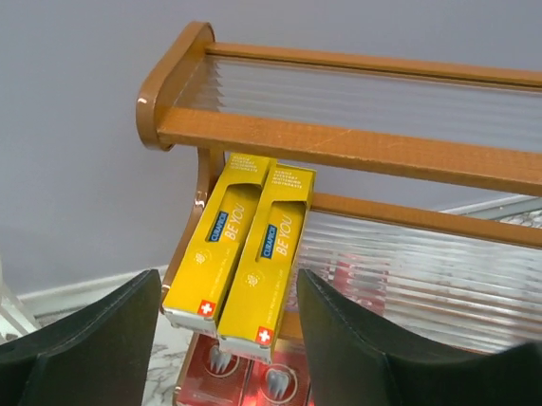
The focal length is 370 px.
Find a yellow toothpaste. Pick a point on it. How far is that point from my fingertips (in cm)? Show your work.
Where the fingertips would meet: pixel (224, 279), depth ≈ 14.9 cm
Yellow toothpaste: pixel (193, 305), depth ≈ 24.1 cm
Ahead = object depth - fingertip depth = 24.1 - 14.9 = 9.2 cm
Right of the fingertips ≈ -2.5 cm
Down from the fingertips ≈ 2.9 cm
Total distance = sqrt(ahead^2 + right^2 + down^2) = sqrt(9.2^2 + (-2.5)^2 + 2.9^2) = 10.0 cm
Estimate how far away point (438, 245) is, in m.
0.48
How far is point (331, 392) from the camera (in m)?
0.09
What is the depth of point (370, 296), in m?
0.38
